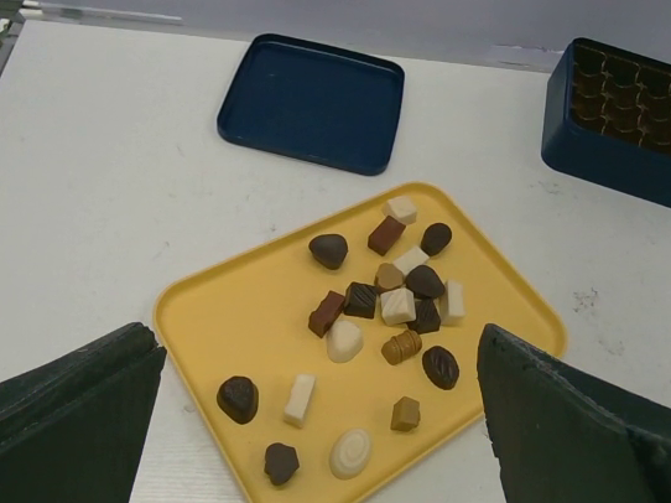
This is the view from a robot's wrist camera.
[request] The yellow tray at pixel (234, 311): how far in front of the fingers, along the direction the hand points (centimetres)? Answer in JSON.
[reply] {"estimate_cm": 17.4}
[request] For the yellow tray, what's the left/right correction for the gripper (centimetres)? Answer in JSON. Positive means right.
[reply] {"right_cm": -7.7}
